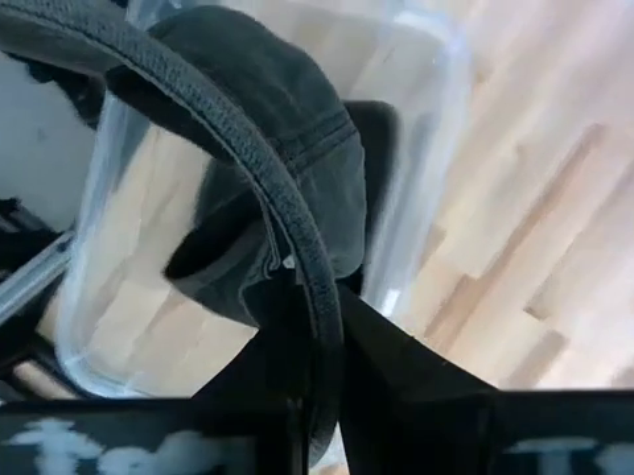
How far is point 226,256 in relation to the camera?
0.336 m

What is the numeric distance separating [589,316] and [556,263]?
0.050 metres

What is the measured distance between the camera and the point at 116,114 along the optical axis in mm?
385

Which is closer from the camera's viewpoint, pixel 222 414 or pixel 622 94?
pixel 222 414

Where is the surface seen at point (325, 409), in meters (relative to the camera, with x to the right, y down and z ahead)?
(0.001, 0.034, 0.084)

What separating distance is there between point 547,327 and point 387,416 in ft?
1.177

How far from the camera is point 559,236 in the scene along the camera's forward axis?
0.364 m

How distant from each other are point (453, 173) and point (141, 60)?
33.1 cm

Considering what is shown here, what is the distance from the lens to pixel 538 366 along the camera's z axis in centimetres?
37.3

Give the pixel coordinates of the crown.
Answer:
(287, 119)

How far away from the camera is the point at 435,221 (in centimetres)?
37.3

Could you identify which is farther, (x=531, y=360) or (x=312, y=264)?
(x=531, y=360)

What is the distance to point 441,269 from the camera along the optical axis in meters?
0.375

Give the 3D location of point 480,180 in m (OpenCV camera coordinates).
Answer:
(0.134, -0.048, 0.367)

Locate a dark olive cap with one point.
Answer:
[262, 145]

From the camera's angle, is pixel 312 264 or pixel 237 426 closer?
pixel 237 426

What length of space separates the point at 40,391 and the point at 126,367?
0.300 feet

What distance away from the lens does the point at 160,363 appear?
0.407m

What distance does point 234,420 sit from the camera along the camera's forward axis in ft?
0.112
